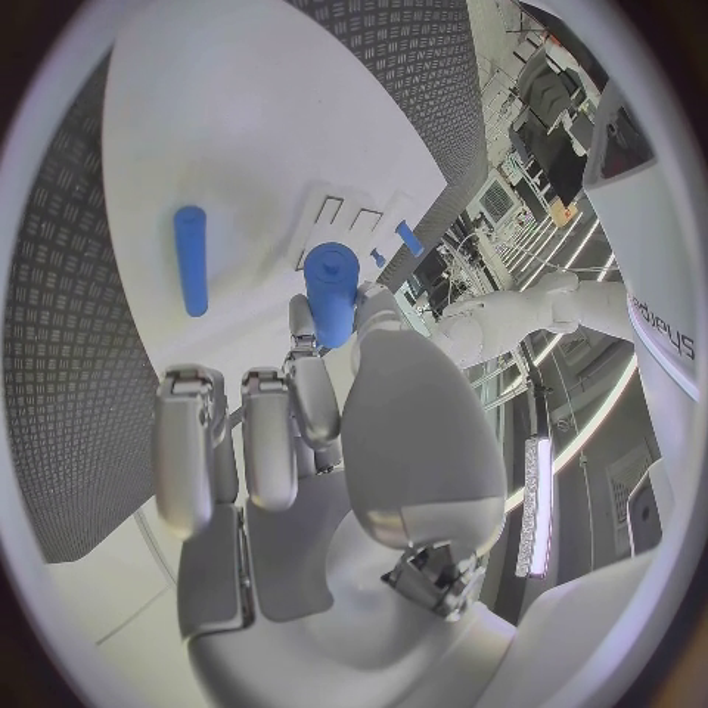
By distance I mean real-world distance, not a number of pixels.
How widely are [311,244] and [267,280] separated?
0.141ft

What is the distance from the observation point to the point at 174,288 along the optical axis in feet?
0.275

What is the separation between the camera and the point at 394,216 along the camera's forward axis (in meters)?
0.220

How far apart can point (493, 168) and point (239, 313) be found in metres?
2.624

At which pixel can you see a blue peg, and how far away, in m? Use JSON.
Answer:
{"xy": [192, 261], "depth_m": 0.069}

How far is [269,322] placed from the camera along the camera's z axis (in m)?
0.198

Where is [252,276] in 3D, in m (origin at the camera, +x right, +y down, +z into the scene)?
(-0.069, -0.045, 0.132)

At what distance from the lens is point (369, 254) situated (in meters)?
0.250

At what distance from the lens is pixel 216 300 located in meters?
0.117

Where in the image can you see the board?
[223, 133]

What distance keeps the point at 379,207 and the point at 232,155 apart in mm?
157

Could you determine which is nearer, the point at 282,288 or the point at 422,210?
the point at 282,288

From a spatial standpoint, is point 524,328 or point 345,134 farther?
point 524,328

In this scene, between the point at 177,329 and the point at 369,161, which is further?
the point at 369,161

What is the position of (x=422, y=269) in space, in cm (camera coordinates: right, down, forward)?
(63.0, -56.7, 155.1)

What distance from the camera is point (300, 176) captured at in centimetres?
9.7

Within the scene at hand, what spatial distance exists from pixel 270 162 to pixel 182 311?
0.089m

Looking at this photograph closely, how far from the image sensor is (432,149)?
164 millimetres

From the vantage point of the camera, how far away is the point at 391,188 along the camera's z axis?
0.172 meters
